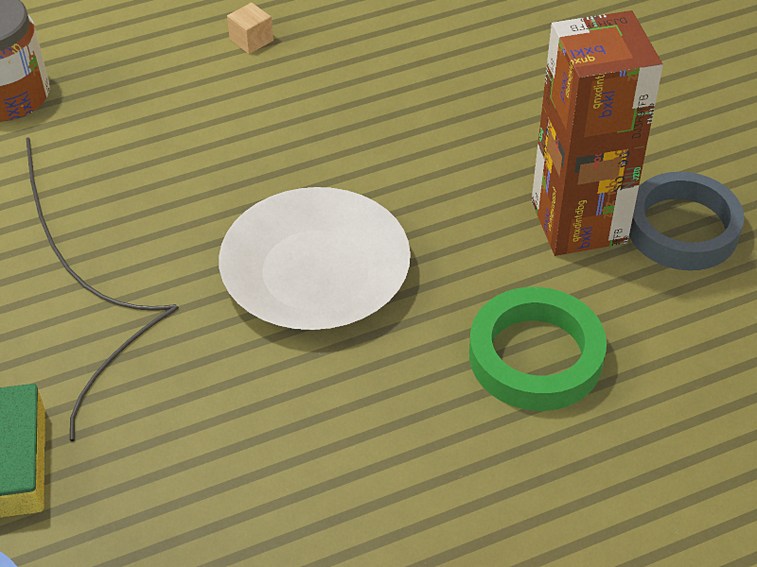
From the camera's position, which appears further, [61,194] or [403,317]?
[61,194]

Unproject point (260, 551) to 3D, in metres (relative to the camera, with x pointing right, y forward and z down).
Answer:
(-0.087, 0.975, 0.198)

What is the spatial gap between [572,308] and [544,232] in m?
0.11

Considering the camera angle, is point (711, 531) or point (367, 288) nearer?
point (711, 531)

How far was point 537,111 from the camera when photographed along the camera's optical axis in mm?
1287

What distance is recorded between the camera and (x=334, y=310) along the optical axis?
1117 millimetres

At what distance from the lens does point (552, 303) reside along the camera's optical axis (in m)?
1.10

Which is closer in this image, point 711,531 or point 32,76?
point 711,531

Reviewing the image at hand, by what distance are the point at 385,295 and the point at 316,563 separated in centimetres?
24.7

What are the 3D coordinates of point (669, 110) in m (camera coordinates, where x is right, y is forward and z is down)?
(0.284, 1.287, -0.170)

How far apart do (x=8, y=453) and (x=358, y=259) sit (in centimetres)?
34.3

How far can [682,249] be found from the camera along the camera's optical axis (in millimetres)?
1135

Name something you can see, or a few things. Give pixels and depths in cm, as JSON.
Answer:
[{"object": "box", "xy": [593, 129], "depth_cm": 105.4}]

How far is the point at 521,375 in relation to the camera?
1.05 m

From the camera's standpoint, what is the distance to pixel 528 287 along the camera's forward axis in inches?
43.64

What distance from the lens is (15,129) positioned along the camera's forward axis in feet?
4.19

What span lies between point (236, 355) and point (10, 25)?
396 mm

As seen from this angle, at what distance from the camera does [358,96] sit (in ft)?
4.28
